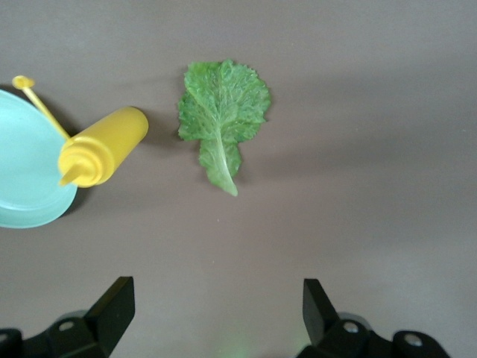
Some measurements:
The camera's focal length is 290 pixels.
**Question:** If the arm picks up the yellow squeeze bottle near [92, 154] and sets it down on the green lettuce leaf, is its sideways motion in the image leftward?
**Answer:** no

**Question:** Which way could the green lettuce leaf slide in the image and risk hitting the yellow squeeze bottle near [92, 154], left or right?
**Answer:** left

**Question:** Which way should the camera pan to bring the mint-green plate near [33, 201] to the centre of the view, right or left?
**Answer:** left

